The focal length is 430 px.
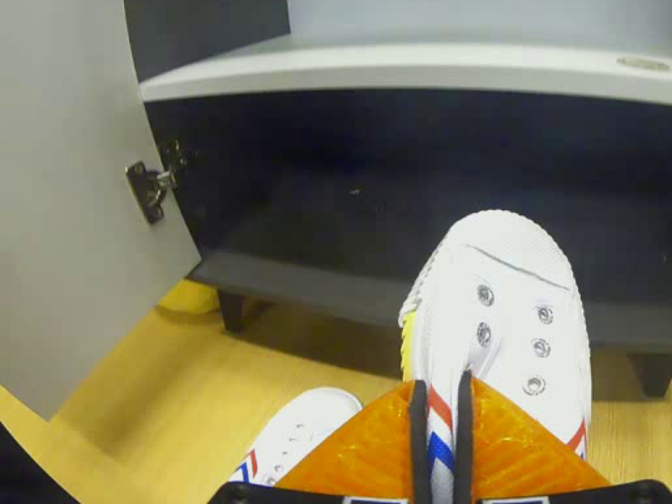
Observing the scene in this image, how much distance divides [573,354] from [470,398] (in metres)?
0.047

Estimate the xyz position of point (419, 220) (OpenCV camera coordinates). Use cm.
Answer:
(8.2, -3.6, 40.5)

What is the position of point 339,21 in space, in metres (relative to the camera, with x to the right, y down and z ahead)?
(-0.012, -0.327, 0.459)

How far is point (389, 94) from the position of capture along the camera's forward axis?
0.463m

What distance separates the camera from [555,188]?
410 millimetres

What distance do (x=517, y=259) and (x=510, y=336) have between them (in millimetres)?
37

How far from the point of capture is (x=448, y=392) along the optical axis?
127 mm

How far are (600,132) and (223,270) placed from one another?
43.2cm

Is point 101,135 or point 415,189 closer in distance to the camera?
point 101,135

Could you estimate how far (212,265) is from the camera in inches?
15.70

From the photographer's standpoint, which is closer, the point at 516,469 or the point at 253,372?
the point at 516,469

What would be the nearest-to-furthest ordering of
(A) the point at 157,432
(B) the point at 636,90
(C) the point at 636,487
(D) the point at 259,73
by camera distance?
1. (C) the point at 636,487
2. (B) the point at 636,90
3. (D) the point at 259,73
4. (A) the point at 157,432

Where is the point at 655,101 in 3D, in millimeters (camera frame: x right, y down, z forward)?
(157, -85, 151)

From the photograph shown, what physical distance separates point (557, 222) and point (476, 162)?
153mm

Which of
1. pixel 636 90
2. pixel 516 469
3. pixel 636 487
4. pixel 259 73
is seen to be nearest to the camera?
pixel 636 487

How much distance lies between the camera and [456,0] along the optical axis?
15.02 inches

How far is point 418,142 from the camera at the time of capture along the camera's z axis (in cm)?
48.9

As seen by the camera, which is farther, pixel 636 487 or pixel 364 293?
pixel 364 293

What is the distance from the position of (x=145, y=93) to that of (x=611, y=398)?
20.26 inches

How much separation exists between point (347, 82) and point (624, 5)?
1.178 ft

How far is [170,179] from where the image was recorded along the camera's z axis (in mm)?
355

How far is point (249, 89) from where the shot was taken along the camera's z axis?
0.848 ft

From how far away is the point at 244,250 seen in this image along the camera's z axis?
41.2cm
